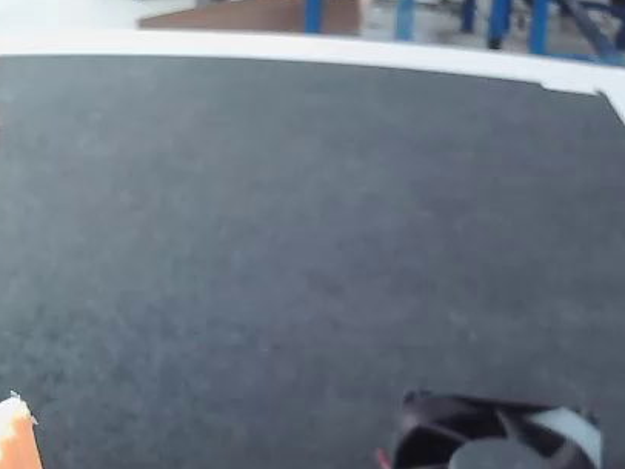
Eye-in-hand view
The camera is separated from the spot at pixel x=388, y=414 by 16.1 inches.
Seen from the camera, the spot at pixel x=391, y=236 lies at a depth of 22.8 inches.
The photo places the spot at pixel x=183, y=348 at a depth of 17.9 inches.
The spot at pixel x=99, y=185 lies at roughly 25.2 inches from the camera.
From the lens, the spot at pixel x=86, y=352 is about 17.5 inches away.
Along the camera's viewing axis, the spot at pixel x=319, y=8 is 114.9 inches out.
